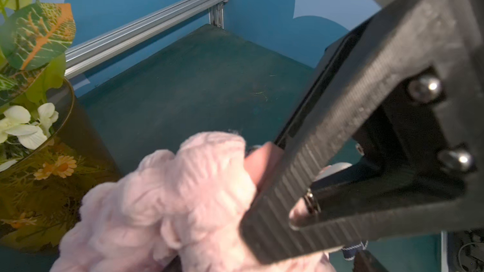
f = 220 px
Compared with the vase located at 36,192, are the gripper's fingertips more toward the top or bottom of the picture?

bottom

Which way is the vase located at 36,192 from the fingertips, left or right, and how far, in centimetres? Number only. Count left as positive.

22.5

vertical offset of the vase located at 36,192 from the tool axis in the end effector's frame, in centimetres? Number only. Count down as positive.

5.1

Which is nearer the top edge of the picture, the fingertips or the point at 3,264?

the fingertips

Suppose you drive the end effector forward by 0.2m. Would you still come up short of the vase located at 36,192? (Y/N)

N

